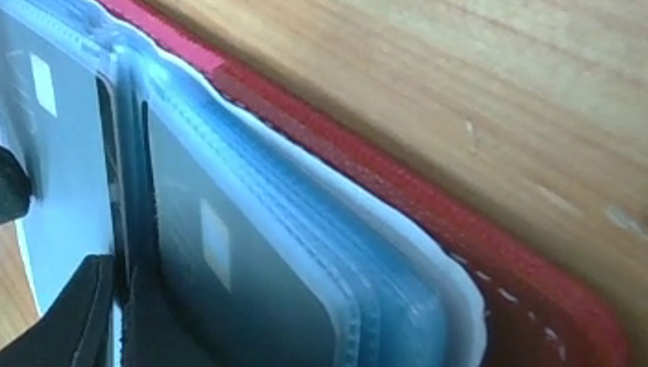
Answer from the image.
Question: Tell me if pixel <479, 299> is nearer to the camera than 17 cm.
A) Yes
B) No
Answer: A) Yes

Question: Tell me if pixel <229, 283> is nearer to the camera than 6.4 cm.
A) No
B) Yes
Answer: A) No

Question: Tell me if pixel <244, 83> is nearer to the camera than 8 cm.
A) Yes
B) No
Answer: B) No

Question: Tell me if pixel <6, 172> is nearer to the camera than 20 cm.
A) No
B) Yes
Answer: B) Yes

